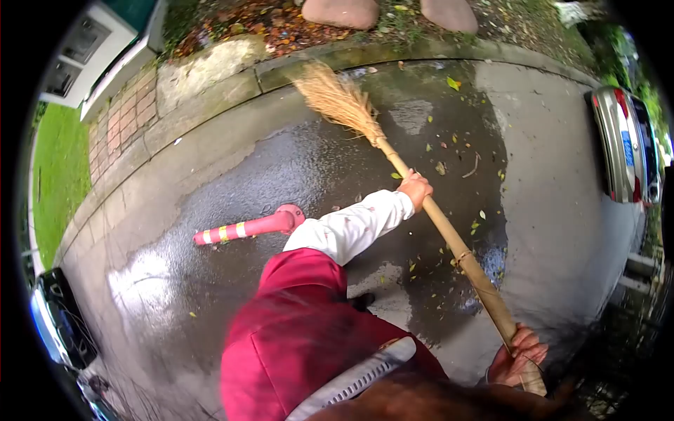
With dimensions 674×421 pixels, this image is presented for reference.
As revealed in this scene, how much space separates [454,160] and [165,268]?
2.324 meters

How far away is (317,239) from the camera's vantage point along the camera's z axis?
325mm

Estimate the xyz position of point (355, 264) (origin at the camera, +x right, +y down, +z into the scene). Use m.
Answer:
(0.044, 0.323, 1.370)

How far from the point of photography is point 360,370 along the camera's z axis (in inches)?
6.19

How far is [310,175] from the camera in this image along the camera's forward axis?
1223 millimetres

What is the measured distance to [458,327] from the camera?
1.482 m

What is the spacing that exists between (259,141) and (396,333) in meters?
1.240

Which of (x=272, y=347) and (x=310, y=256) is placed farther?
(x=310, y=256)

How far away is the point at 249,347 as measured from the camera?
5.39 inches

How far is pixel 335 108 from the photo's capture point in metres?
1.034

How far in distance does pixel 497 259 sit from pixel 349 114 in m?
1.541

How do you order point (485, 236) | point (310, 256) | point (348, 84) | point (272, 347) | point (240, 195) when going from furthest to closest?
1. point (485, 236)
2. point (240, 195)
3. point (348, 84)
4. point (310, 256)
5. point (272, 347)

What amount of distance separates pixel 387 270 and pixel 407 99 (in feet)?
3.653

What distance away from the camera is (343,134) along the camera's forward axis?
1.224 meters

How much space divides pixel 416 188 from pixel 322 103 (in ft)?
2.932

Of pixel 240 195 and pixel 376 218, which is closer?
pixel 376 218

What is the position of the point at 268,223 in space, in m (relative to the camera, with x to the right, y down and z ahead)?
(-0.445, 0.047, 1.141)

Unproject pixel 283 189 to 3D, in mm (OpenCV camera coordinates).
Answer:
(-379, -144, 1216)

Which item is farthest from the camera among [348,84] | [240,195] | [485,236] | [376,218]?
[485,236]

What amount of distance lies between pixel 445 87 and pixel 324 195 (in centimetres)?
116.4

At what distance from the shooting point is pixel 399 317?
4.458 feet

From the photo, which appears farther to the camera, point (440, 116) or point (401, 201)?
point (440, 116)

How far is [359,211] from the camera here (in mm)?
410
